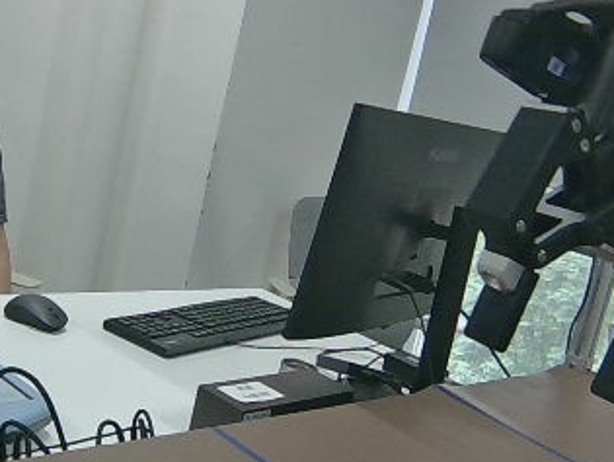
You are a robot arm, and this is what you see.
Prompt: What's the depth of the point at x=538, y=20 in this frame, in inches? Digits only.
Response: 16.6

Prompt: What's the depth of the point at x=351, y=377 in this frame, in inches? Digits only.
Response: 54.3

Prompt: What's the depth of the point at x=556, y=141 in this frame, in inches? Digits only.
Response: 15.3

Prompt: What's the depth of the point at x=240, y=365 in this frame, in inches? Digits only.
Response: 58.5

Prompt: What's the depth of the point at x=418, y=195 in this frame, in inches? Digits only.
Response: 49.8

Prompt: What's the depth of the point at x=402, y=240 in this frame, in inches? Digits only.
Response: 49.8

